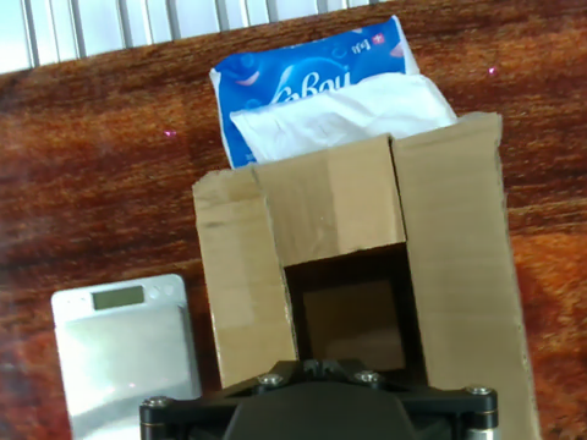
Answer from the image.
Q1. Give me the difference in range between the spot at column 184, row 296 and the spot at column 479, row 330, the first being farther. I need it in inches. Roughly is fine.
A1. It's 7 inches farther away.

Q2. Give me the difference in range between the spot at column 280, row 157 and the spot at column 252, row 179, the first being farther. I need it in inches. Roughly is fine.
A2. It's 5 inches farther away.

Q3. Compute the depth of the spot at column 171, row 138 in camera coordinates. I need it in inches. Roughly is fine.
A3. Estimated at 18 inches.

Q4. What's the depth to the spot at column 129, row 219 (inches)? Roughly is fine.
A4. That's 18 inches.

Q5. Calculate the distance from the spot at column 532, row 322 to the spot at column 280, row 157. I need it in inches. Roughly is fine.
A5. Estimated: 9 inches.

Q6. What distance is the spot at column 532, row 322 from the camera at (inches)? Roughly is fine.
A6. About 16 inches from the camera.

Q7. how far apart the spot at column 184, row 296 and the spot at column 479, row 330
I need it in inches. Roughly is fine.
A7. approx 10 inches

